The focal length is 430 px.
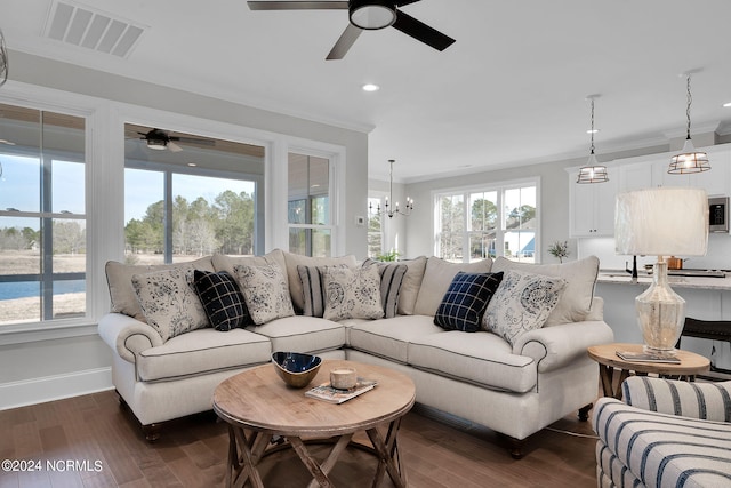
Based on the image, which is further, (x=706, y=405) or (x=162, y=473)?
(x=162, y=473)

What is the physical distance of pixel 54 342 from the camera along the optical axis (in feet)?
10.8

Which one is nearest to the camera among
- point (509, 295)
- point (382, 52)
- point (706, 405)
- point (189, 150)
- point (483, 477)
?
point (706, 405)

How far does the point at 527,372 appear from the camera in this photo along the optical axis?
7.35ft

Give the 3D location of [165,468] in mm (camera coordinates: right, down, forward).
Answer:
(-1006, 1123, 2182)

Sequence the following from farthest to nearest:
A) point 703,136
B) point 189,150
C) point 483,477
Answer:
1. point 703,136
2. point 189,150
3. point 483,477

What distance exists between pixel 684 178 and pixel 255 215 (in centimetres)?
527

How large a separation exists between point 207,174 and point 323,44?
71.6 inches

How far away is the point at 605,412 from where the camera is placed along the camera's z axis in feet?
5.30

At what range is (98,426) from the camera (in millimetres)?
2701

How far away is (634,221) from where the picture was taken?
2127 mm

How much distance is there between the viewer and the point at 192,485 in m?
2.03

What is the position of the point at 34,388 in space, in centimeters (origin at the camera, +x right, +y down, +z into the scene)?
(-240, 105, 316)

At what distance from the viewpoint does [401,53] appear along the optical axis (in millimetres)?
3377

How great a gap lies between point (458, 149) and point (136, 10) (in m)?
4.86

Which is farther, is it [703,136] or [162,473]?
[703,136]

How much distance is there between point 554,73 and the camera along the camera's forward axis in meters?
3.75

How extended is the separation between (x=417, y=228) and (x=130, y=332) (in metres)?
7.44

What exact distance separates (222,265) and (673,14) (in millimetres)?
3562

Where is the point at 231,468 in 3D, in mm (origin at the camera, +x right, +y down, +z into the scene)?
(-588, 980, 1903)

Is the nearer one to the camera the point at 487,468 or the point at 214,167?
the point at 487,468

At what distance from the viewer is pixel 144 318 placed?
2.92 m

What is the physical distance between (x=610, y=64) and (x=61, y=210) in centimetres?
454
